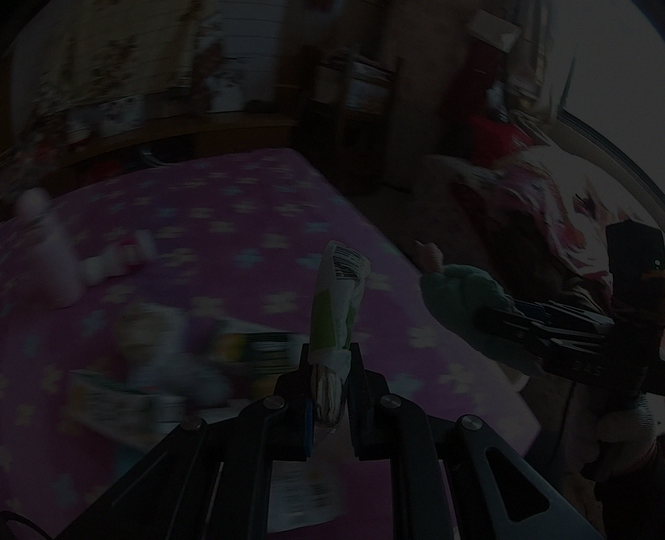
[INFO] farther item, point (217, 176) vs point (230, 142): Point (230, 142).
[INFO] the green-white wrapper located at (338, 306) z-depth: 4.0 inches.
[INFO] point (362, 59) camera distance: 44.5 inches.
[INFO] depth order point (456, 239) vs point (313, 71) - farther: Point (313, 71).
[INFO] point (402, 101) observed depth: 55.3 inches.
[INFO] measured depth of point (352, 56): 40.8 inches.
